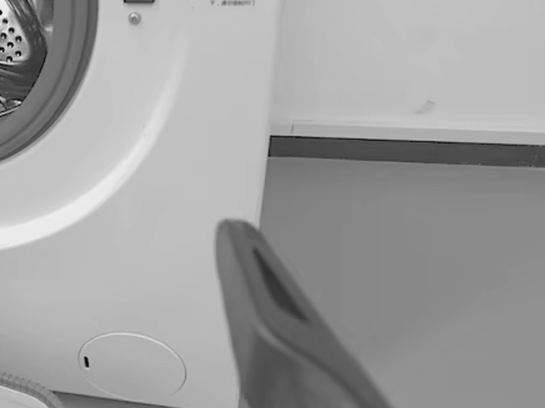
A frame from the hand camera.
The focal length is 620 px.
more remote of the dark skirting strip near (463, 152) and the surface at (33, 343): the dark skirting strip near (463, 152)
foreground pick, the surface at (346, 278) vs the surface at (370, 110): the surface at (346, 278)
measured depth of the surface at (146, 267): 55.1 centimetres
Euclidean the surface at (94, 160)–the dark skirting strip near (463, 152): 83.2 centimetres
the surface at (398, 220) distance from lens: 106.1 centimetres
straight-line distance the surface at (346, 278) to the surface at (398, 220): 17.4 centimetres
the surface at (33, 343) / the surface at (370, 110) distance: 73.5 centimetres
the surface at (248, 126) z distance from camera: 47.0 centimetres
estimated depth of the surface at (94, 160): 50.1 centimetres
